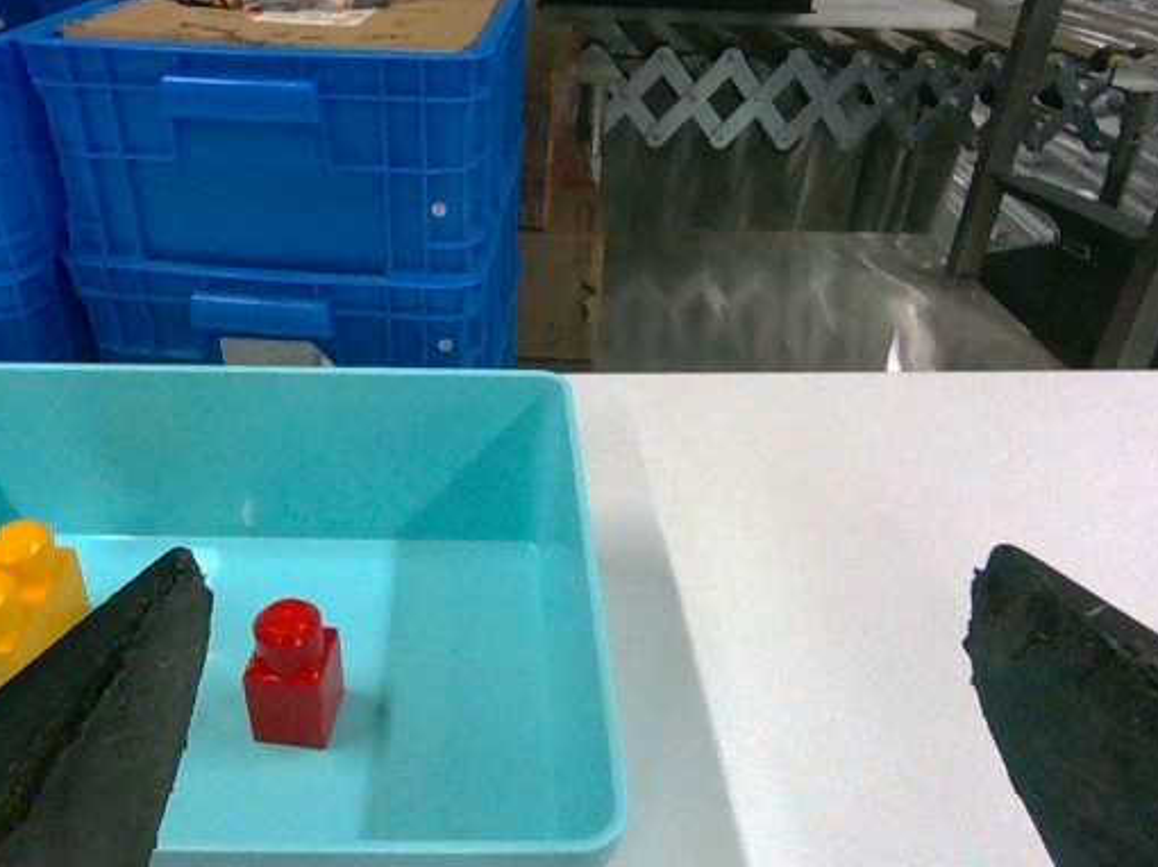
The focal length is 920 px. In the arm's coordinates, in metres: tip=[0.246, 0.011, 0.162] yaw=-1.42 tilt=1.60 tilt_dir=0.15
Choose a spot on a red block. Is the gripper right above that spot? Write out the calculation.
Red block: at (294, 675)
Where the gripper would land: below the image
Offset right in the image ≈ -0.086 m
Offset up in the image ≈ 0.169 m
Image right, in the arm's axes = (cos(yaw), sin(yaw)) = (cos(-1.42), sin(-1.42)) = (0.150, -0.989)
Image up, in the arm's axes = (-sin(yaw), cos(yaw)) = (0.989, 0.150)
Move = offset right · image right + offset up · image up = -0.086 · (0.150, -0.989) + 0.169 · (0.989, 0.150) = (0.154, 0.110) m
Goal = tip + move = (0.246, 0.011) + (0.154, 0.110) = (0.400, 0.121) m
Distance to move = √(0.154² + 0.110²) = 0.189 m
Lined up (within 0.02 m)? 0.189 ≥ 0.02, so no
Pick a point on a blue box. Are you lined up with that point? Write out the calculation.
Blue box: at (584, 525)
Where the gripper would land: below the image
Offset right in the image ≈ 0.023 m
Offset up in the image ≈ 0.187 m
Image right, in the arm's axes = (cos(yaw), sin(yaw)) = (cos(-1.42), sin(-1.42)) = (0.150, -0.989)
Image up, in the arm's axes = (-sin(yaw), cos(yaw)) = (0.989, 0.150)
Move = offset right · image right + offset up · image up = 0.023 · (0.150, -0.989) + 0.187 · (0.989, 0.150) = (0.188, 0.005) m
Goal = tip + move = (0.246, 0.011) + (0.188, 0.005) = (0.434, 0.016) m
Distance to move = √(0.188² + 0.005²) = 0.188 m
Lined up (within 0.02 m)? 0.188 ≥ 0.02, so no
